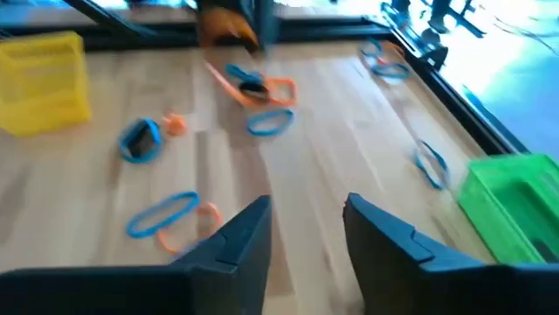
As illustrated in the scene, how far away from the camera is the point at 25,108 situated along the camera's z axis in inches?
13.26

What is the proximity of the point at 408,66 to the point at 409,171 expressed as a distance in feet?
0.863

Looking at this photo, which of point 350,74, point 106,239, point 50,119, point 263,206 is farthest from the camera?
point 350,74

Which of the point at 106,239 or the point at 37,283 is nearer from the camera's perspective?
the point at 37,283

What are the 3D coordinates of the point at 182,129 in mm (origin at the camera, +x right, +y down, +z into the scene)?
(-140, -37, 389)

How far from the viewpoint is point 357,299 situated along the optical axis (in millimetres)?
269

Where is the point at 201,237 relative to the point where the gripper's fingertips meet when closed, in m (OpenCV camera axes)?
(-0.098, 0.065, 0.186)

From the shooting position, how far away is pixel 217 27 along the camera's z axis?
507 mm

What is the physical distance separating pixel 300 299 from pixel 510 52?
3.076m

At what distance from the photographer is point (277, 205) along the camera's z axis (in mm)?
327

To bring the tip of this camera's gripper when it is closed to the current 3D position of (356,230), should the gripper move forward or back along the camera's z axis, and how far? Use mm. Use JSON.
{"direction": "back", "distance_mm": 21}

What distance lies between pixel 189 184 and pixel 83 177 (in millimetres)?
124

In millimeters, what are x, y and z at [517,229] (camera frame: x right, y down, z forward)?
(222, 69, 268)

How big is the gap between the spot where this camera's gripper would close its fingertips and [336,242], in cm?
21.3

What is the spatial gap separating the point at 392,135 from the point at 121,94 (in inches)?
16.25

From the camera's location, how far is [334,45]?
576 mm

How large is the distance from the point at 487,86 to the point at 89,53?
2.424 meters

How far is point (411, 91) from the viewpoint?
0.492 metres

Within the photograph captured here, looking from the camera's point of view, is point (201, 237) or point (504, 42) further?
point (504, 42)

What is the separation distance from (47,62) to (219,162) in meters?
0.321

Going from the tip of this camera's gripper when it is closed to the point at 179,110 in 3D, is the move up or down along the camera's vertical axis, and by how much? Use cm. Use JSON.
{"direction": "up", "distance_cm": 8.7}

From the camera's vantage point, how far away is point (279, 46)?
1.818ft

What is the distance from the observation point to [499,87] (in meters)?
2.056

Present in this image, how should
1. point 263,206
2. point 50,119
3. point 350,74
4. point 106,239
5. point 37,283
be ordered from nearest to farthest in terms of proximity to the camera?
point 37,283
point 263,206
point 106,239
point 50,119
point 350,74

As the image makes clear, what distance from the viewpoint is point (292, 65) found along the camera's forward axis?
1.695 feet

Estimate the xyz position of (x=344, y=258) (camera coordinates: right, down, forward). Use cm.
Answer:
(6.2, 10.5, 29.4)

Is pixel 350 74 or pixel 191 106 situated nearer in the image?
pixel 191 106
